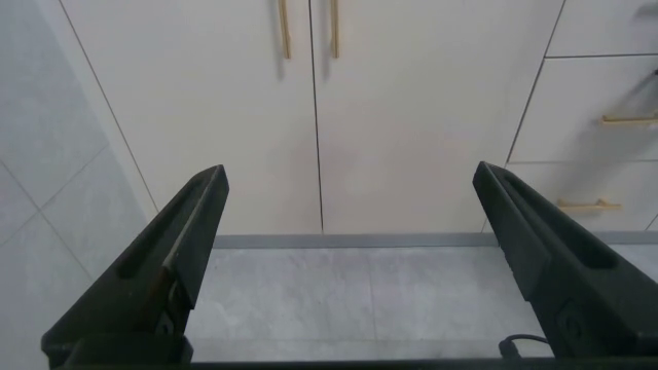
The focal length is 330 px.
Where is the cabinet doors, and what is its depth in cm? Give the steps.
Location: (411, 113)
Edge pixels: (318, 116), (519, 116)
Span in pixels = 519 - 318 = 201 px
True span ≈ 41.0 cm
Depth = focal length * true span / span in pixels = 330 * 41.0 / 201 = 67.3 cm
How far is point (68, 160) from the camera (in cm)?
57.7
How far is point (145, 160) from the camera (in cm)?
71.8
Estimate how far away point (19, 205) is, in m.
0.482
